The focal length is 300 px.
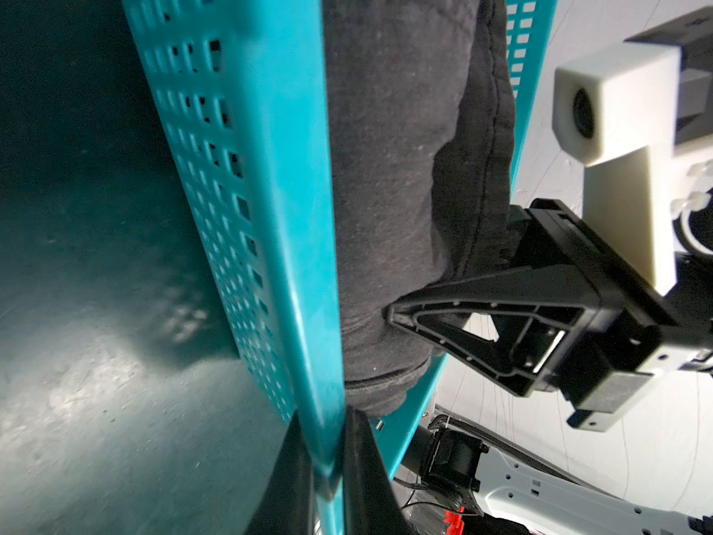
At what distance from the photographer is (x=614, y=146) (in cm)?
11.5

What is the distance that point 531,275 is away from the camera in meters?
0.15

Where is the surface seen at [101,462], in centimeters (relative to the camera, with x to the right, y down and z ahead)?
(-11.7, 8.3, 12.8)

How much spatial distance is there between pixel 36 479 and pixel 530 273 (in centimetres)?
22.7

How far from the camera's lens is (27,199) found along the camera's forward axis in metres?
0.09

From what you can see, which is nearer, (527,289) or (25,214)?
(25,214)

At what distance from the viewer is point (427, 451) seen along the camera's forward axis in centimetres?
48.9

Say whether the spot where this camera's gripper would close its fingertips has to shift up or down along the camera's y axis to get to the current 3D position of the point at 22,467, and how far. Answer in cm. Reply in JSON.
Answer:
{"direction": "down", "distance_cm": 2.2}

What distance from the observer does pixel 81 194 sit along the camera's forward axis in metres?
0.10

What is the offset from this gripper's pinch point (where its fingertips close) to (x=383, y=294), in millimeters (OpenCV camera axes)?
(19, -38, 37)

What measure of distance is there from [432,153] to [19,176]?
0.435 feet

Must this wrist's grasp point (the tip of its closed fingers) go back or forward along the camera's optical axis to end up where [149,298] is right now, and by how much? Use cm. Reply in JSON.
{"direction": "forward", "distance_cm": 3.4}

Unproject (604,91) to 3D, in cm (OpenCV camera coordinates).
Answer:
(8.3, -5.6, 10.8)

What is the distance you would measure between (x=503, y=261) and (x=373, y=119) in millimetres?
130

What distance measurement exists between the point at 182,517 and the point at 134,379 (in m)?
0.10

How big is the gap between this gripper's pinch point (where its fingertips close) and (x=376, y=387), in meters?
0.07

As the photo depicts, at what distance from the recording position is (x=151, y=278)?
128mm

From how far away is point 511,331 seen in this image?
15.8cm

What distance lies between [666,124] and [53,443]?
10.08 inches

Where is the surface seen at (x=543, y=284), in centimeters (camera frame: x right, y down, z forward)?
(8.6, 0.7, 14.6)

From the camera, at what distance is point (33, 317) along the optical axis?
97 mm

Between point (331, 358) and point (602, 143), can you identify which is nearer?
point (331, 358)

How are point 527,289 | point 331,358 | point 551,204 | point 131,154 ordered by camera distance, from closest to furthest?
point 331,358, point 131,154, point 527,289, point 551,204

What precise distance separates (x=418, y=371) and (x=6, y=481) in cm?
18.2

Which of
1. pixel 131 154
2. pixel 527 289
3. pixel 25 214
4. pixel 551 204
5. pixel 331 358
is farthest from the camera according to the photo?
pixel 551 204

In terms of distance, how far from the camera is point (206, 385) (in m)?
0.17
